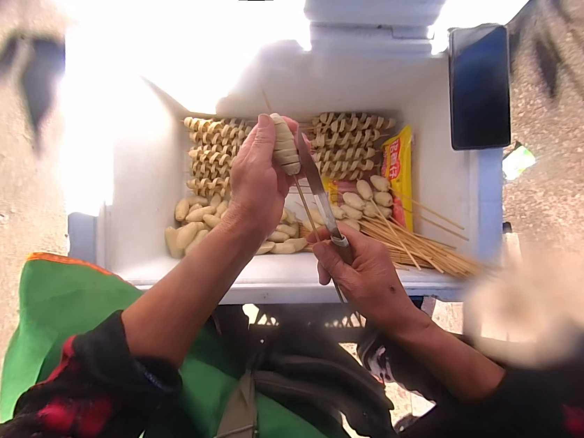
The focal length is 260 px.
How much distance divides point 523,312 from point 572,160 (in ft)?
1.803

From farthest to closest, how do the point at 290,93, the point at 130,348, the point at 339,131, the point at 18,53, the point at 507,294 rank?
the point at 507,294 → the point at 18,53 → the point at 339,131 → the point at 290,93 → the point at 130,348

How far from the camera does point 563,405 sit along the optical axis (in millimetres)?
225

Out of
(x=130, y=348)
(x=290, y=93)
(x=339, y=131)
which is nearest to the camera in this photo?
(x=130, y=348)

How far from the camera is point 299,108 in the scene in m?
0.537

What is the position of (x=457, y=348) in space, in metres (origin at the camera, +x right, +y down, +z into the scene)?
(0.149, 0.117, 0.238)

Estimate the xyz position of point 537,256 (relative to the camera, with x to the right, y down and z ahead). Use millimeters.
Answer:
(816, 125, 875)

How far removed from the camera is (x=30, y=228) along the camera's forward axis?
0.667 m

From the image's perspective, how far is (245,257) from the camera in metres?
0.262

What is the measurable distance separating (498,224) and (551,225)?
77.1 centimetres

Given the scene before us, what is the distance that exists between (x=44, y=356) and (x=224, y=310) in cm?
44.5

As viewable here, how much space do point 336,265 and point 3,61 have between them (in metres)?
0.995

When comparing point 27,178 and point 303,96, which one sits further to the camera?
point 27,178

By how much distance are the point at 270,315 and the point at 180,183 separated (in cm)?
39.7

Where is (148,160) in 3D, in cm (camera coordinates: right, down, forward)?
(-25.0, -10.1, 45.8)

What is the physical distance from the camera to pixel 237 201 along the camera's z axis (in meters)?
0.251

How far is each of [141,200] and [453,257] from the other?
0.492 m

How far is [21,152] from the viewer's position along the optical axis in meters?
0.673

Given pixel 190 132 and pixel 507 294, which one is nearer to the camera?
pixel 190 132

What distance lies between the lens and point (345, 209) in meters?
0.553

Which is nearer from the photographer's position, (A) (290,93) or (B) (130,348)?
(B) (130,348)

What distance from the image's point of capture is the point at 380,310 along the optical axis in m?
0.248

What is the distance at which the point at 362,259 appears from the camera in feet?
0.854
